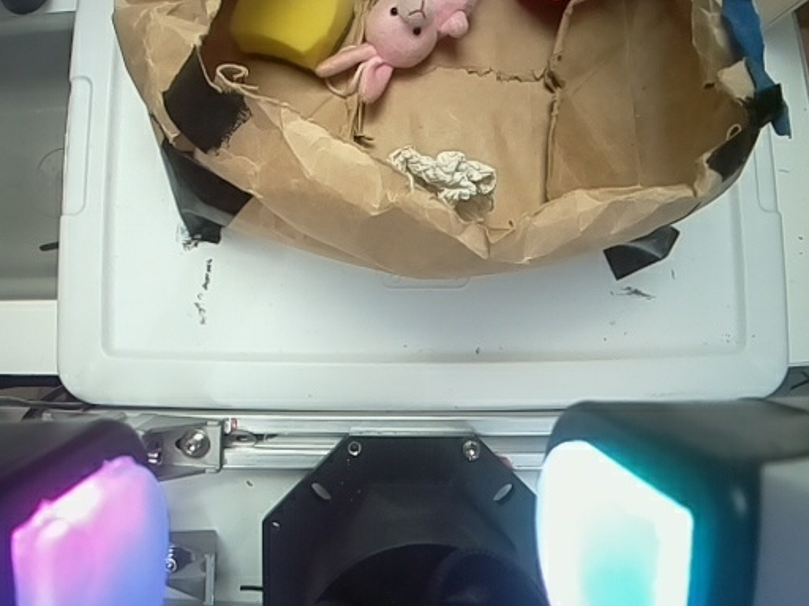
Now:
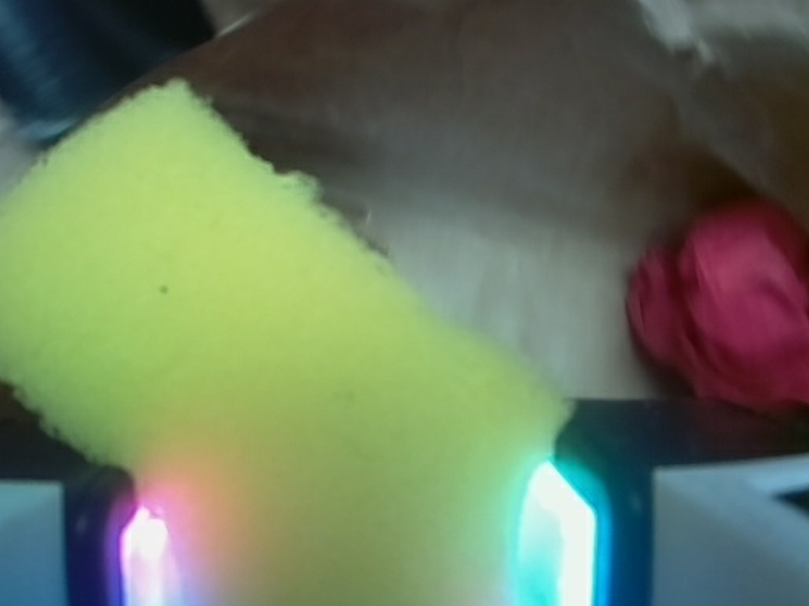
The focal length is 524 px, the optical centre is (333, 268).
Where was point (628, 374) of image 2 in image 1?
[517, 13]
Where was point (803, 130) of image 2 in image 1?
out of view
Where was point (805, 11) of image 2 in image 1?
out of view
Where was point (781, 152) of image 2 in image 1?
out of view
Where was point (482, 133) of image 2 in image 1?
out of view
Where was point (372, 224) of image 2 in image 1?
out of view
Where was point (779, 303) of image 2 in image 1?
out of view
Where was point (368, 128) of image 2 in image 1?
out of view
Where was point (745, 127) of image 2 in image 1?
out of view
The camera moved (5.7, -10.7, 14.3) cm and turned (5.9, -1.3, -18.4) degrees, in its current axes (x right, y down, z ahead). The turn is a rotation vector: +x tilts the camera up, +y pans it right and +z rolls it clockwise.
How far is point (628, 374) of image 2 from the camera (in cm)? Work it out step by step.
Match in image 1: (517, 13)
Lens distortion: small
With the camera's turn undone = (517, 13) rotated by (-5.9, 1.3, 18.4) degrees = (584, 143)
Shift in y = 143 - 374 = -231 px
Pixels from centre = 143 - 268 = -125 px
Depth = (focal length * move down - pixels from centre * move ahead) / shift = (524 * (-10.7) - (-125) * 14.3) / (-231) = (-5606.8 - (-1787.5)) / (-231) = -3819.3 / (-231) = 16.5 cm
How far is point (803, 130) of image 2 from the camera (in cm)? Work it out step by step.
Match in image 1: out of view, so can't triangulate
Estimated depth ≈ 9.5 cm
